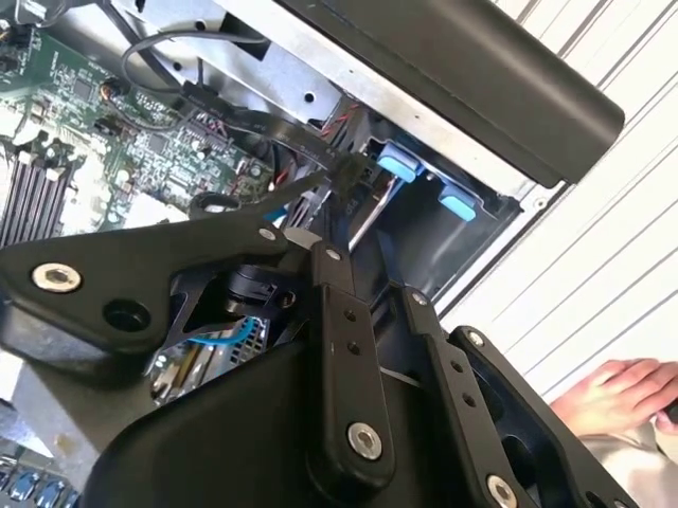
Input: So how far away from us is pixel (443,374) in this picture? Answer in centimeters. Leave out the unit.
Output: 8.9
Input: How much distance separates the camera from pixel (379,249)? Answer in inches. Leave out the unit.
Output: 5.8
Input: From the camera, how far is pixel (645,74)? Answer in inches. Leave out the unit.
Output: 11.2
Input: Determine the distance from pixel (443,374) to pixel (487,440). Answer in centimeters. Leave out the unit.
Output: 1.6
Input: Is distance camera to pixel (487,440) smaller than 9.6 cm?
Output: yep
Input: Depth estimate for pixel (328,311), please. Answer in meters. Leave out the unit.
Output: 0.091
